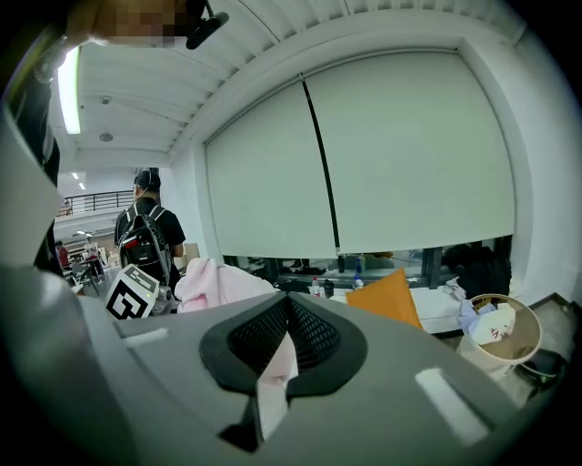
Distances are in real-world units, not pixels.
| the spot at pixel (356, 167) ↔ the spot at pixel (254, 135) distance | 116 cm |
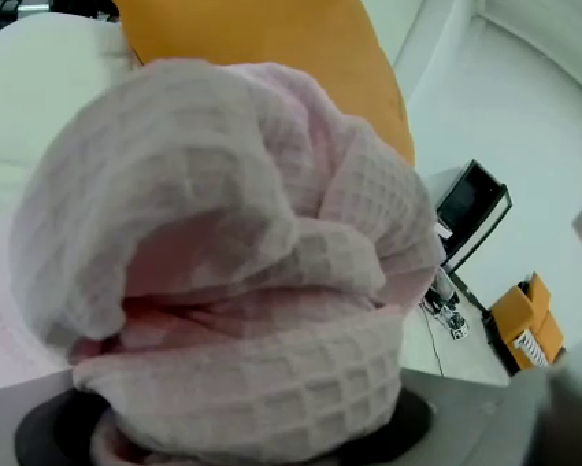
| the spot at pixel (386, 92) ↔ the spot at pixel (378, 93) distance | 2 cm |
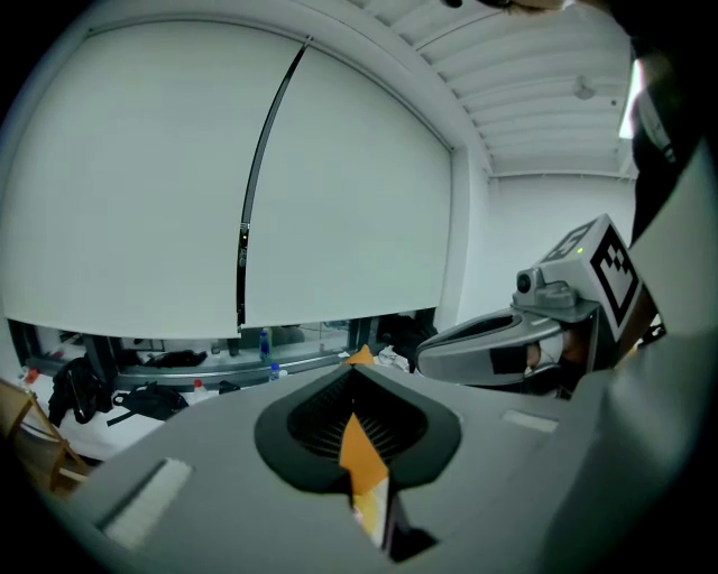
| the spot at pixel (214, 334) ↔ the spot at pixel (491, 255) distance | 263 cm |
